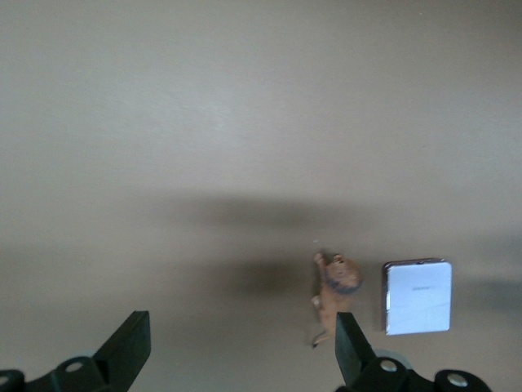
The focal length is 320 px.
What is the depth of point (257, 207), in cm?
34.5
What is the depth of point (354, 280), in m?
0.288
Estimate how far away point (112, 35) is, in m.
0.307
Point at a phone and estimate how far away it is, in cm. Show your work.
Position in the image: (416, 285)
Opposite edges: (382, 296), (450, 296)
Apparent size = 450 - 382 = 68 px
Real size ~ 8.0 cm
Distance from the camera = focal length * real size / apparent size = 320 * 8.0 / 68 = 37.6 cm
